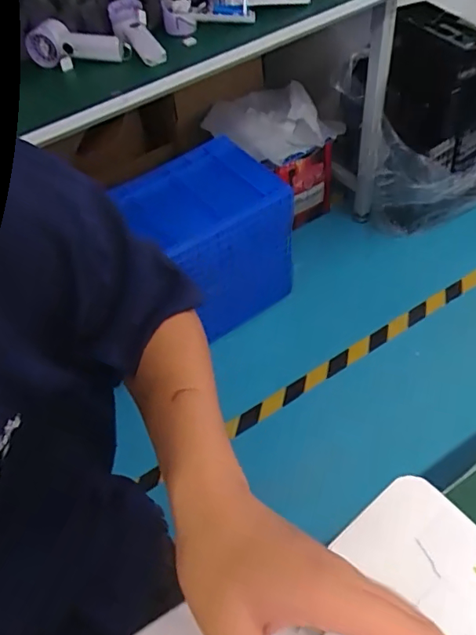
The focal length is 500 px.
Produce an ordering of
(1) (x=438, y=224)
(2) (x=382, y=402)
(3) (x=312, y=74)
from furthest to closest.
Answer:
(1) (x=438, y=224)
(3) (x=312, y=74)
(2) (x=382, y=402)

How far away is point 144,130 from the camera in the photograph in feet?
5.165

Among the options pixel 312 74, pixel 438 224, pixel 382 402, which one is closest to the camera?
pixel 382 402

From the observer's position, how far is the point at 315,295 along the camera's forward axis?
1461 mm

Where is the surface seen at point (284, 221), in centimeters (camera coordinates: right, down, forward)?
(11.8, -24.5, 129.3)

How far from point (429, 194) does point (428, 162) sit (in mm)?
92

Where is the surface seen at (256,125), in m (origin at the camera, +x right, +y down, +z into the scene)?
(0.052, -0.557, 1.466)

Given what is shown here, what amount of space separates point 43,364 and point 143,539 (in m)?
0.261

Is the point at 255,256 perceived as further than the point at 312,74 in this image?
No

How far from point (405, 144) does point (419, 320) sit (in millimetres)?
484

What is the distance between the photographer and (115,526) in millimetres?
461

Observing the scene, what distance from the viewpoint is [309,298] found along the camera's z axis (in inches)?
57.11

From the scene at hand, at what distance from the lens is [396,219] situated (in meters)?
1.538

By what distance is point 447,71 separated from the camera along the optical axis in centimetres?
125.2

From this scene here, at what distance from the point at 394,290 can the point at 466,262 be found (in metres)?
0.248

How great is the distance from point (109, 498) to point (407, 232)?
1385mm

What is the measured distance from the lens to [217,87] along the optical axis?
62.38 inches

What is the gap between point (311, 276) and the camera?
1.484 metres

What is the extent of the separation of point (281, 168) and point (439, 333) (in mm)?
625

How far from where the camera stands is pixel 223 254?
1207mm

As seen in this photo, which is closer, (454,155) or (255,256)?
(255,256)

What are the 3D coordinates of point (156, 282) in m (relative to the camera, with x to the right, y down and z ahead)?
(-0.066, -0.028, 0.408)

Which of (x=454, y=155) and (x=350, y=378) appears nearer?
(x=350, y=378)
